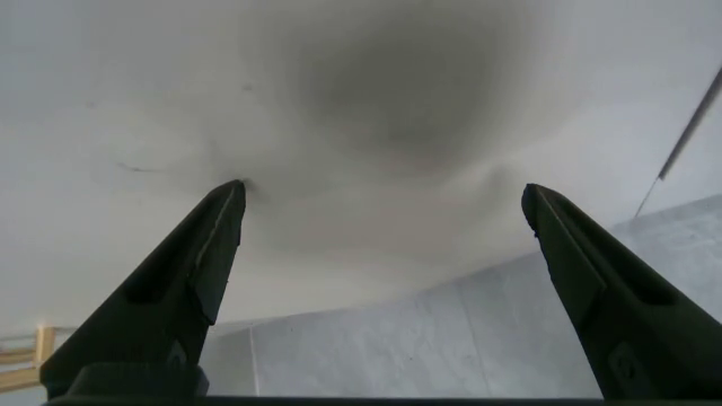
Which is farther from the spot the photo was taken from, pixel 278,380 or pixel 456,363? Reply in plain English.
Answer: That would be pixel 278,380.
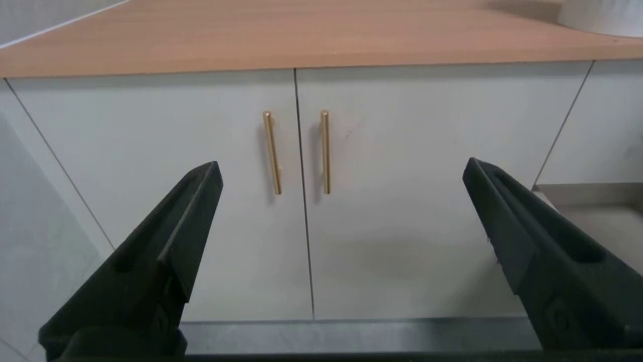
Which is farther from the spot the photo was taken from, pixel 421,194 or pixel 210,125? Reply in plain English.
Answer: That would be pixel 421,194.
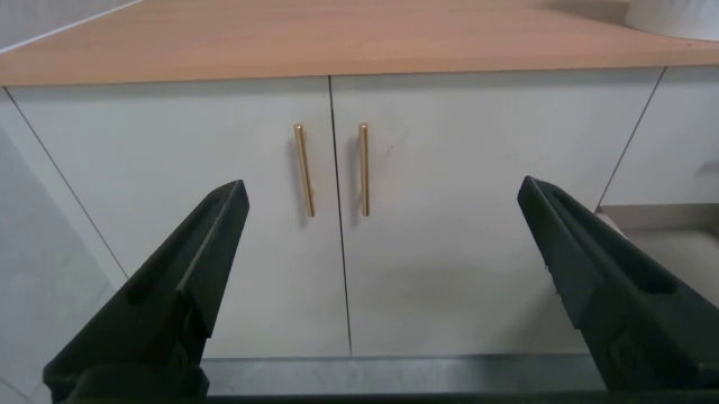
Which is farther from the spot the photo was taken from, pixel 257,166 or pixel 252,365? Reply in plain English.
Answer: That would be pixel 252,365.
